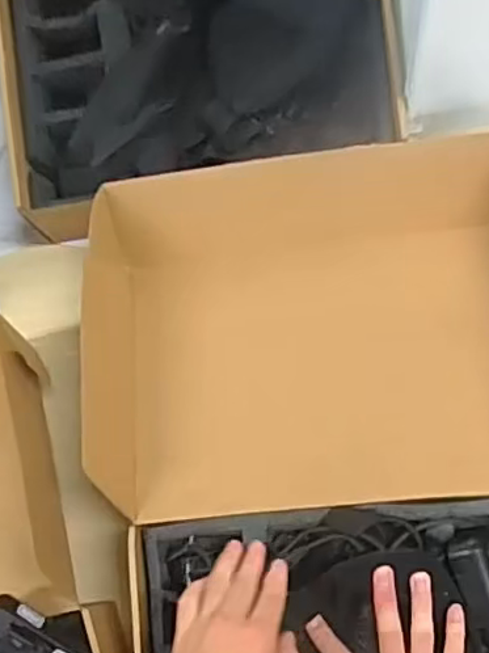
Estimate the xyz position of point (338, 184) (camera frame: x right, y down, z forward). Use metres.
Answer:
(0.088, -0.126, 0.735)

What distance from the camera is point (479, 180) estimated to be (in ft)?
2.302

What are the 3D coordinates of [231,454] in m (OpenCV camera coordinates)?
(-0.013, 0.122, 0.705)

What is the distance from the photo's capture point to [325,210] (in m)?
0.742

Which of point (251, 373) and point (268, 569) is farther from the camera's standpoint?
point (251, 373)

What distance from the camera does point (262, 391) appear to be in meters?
0.730

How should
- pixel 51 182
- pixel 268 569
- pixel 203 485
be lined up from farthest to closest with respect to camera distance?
pixel 51 182 → pixel 203 485 → pixel 268 569

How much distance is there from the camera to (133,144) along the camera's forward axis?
739mm

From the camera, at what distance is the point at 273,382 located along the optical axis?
2.405 feet

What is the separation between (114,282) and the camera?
71.6cm

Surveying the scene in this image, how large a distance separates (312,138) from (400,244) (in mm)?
129

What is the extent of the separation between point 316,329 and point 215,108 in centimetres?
22.1

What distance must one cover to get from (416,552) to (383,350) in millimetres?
206

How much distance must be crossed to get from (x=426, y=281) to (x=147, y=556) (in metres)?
0.367

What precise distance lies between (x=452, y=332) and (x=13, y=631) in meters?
0.482

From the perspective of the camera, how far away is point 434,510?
628mm

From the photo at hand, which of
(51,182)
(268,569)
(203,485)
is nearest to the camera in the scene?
(268,569)

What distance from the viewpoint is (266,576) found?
567 mm

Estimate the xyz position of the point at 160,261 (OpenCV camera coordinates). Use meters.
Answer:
(-0.079, -0.057, 0.734)

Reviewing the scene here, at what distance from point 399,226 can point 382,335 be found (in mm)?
100

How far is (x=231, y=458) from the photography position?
704 millimetres

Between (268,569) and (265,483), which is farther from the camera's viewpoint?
(265,483)
